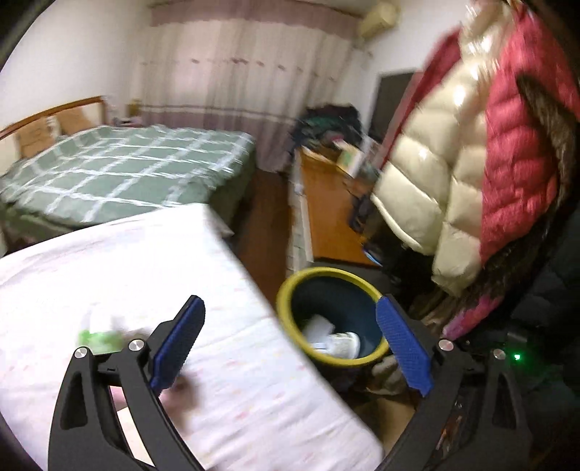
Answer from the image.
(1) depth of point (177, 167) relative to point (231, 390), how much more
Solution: Looks like 0.87 m.
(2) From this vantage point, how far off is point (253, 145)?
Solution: Roughly 1.99 m from the viewpoint.
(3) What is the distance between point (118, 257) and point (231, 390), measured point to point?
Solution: That's roughly 0.30 m.
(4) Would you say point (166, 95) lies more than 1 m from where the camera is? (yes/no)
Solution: yes
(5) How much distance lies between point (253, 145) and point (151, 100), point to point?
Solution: Around 1.99 m, point to point.
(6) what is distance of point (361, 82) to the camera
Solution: 2.15 m or so.
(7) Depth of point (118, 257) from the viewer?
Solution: It's about 0.31 m away.
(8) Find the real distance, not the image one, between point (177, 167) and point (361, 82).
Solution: I get 2.40 m.
